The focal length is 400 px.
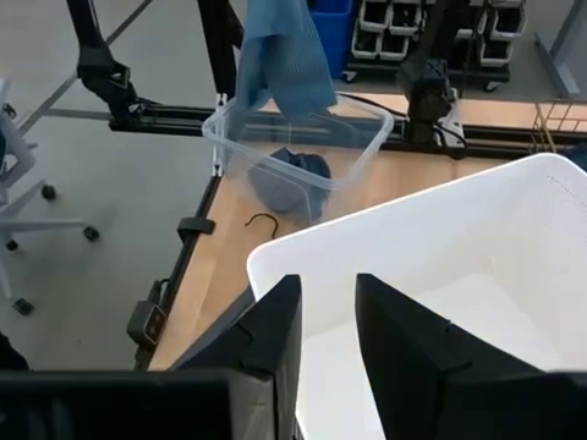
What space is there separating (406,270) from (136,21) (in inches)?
137.15

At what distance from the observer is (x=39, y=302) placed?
5.210 feet

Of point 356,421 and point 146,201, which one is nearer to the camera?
point 356,421

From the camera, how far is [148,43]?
2955 millimetres

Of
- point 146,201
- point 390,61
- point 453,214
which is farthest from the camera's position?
point 390,61

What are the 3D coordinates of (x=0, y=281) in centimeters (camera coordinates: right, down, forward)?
(-124.7, 26.3, 165.1)

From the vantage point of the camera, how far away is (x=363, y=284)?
9.9 cm

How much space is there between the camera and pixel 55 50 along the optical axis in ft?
9.722

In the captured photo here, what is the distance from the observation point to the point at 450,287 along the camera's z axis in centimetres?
56.6

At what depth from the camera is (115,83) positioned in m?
0.762

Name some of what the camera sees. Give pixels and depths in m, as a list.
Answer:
- blue cloth (280, 55): 0.503 m

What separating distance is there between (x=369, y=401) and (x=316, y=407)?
0.213 feet

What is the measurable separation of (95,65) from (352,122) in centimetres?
48.7

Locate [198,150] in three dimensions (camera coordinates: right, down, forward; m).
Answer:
(-0.516, -0.376, 2.154)

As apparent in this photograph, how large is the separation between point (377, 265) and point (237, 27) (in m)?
0.454

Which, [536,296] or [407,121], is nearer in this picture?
[536,296]

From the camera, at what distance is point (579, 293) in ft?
1.513

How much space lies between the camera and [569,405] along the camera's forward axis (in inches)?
1.41
